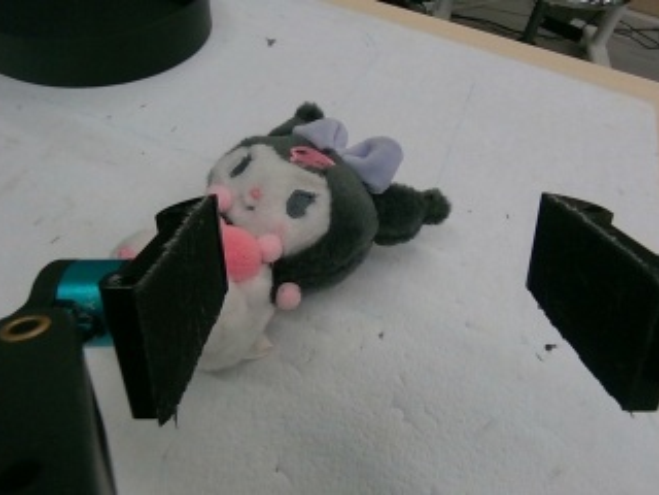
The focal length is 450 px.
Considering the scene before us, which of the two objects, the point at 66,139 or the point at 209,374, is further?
the point at 66,139

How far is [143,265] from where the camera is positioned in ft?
0.261

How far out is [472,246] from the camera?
0.215 metres

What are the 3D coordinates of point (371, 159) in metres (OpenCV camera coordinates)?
(0.018, -0.036, 0.186)

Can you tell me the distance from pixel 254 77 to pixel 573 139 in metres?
0.206

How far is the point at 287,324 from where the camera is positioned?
18.3 centimetres

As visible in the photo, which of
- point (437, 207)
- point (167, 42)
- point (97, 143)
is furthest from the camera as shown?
point (167, 42)

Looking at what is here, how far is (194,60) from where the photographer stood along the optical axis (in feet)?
0.972

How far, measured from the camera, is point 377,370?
0.174m

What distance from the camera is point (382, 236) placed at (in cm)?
19.4

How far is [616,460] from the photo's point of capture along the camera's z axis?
6.25 inches

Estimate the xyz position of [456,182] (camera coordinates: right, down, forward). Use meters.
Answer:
(0.069, -0.035, 0.243)

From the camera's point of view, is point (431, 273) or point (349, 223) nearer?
point (349, 223)

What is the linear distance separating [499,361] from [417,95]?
0.183m

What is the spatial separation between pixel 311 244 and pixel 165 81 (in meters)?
0.179

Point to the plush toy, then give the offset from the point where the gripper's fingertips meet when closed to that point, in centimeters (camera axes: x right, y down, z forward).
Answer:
(291, 219), offset (-2.6, -1.7, 5.1)

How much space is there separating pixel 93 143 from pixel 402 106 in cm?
18.0

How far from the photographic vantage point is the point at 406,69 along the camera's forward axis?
31.0 cm
